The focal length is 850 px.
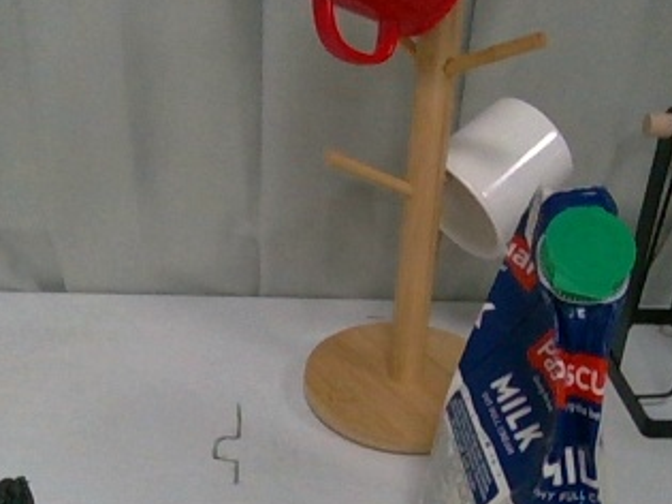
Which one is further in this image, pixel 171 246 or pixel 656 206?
pixel 171 246

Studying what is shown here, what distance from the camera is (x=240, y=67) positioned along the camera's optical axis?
530 millimetres

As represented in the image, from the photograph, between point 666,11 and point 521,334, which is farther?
point 666,11

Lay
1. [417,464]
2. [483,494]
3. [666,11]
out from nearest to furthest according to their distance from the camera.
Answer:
1. [483,494]
2. [417,464]
3. [666,11]

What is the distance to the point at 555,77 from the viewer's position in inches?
21.15

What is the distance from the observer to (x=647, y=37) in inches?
21.11

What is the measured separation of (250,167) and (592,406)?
33.3 cm

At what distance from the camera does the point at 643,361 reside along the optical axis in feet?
1.902

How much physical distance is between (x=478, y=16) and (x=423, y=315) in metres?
0.179

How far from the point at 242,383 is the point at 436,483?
0.202m

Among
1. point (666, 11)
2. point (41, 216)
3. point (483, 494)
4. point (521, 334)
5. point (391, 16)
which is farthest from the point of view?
point (41, 216)

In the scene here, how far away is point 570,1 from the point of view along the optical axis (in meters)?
0.511

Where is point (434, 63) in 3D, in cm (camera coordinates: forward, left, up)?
(43.3, -4.8, 9.3)

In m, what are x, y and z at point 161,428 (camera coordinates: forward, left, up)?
(0.502, 0.105, -0.106)

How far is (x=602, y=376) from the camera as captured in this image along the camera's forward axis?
0.937ft

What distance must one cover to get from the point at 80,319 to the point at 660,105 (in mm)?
418

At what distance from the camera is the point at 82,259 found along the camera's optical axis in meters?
0.610

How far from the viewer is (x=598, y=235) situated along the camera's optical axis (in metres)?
0.286

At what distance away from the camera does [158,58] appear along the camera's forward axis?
0.521 meters

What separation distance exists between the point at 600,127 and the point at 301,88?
7.61 inches

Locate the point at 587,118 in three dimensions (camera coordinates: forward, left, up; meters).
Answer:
(0.554, -0.158, 0.083)

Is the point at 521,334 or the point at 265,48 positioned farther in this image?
the point at 265,48

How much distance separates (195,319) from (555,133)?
27.8cm
